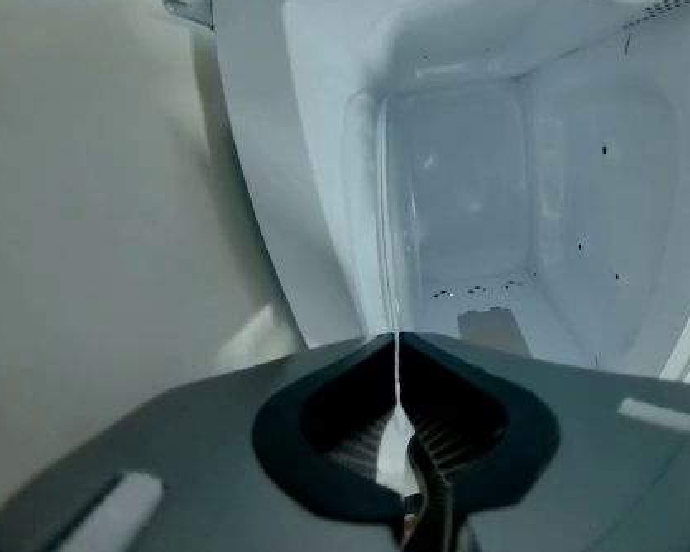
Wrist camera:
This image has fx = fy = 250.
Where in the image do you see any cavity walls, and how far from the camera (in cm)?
(536, 194), 24.3 cm
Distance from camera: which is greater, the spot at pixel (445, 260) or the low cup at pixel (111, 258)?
Not in view
